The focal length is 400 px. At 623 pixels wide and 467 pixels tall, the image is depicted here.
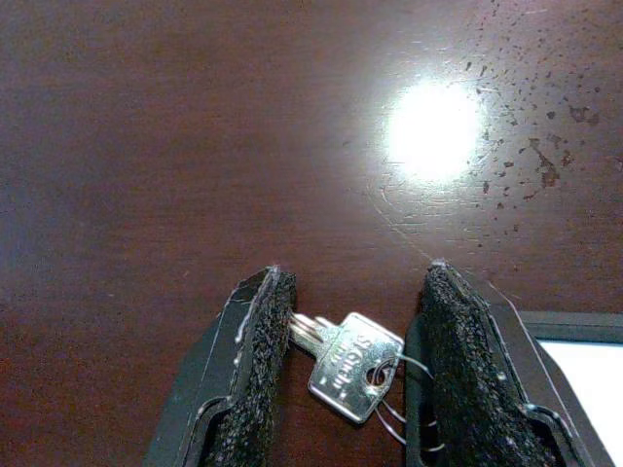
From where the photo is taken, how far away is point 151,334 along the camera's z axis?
12.0cm

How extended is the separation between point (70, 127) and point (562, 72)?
174 mm

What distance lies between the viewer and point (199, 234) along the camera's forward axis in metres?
0.127

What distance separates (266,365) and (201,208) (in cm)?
6.6

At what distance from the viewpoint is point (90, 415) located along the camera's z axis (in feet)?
0.379

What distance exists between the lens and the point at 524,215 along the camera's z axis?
0.116m

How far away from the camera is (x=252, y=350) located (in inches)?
2.96

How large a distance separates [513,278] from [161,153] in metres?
0.121

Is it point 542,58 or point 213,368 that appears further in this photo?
point 542,58

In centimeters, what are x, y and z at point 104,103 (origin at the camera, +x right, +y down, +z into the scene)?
(-8.0, -4.9, 15.0)

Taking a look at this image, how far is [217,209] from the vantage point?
12.9 cm

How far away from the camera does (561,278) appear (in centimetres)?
11.0

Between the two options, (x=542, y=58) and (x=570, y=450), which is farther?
(x=542, y=58)

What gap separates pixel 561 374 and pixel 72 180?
6.09 inches

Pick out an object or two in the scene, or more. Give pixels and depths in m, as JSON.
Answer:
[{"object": "silver key", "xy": [352, 376], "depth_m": 0.106}]

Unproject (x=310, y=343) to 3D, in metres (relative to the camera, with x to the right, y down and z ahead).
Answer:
(-0.001, 0.031, 0.111)

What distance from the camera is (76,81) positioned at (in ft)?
0.511

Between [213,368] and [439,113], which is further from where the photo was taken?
[439,113]
